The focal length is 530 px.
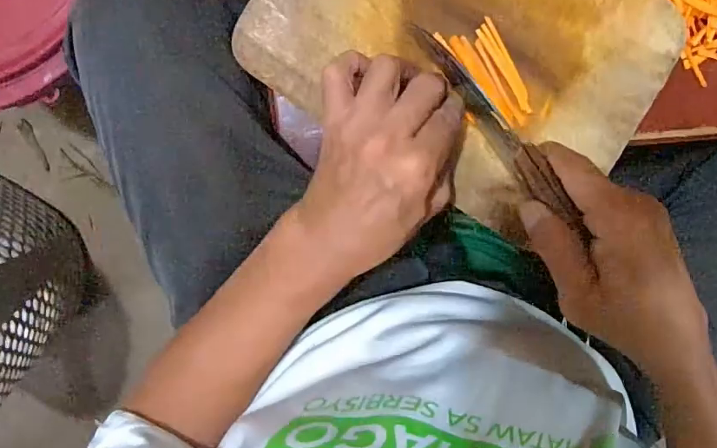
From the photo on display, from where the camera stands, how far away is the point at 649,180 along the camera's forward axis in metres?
0.43

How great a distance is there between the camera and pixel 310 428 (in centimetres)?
25.8

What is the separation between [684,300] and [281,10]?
328 millimetres

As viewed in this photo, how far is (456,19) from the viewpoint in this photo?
35.2cm

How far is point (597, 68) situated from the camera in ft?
1.17

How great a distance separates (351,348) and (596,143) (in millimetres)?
234

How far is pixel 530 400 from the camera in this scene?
0.938 feet

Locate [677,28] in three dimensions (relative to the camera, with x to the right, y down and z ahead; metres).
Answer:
(0.252, -0.154, 0.346)

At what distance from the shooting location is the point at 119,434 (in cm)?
30.7

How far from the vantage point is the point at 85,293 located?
0.83m

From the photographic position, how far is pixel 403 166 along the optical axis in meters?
0.29

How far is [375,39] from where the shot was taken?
35.9cm

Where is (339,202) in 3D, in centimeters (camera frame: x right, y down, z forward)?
(-1.2, -1.3, 31.9)

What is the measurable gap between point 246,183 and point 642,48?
31.4 centimetres

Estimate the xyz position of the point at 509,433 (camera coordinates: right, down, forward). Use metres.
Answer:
(0.079, 0.114, 0.262)
